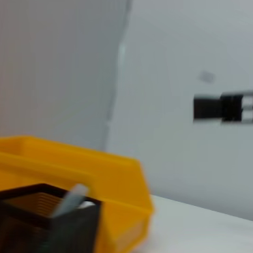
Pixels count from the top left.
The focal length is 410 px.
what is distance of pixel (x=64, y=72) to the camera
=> 0.740 m
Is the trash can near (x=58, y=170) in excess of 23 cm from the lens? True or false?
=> True
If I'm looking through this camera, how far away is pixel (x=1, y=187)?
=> 0.468 m
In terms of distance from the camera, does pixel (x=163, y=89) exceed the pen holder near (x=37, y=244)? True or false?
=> True
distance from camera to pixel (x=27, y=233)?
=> 0.318 m
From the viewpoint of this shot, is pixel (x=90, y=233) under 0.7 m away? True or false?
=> True
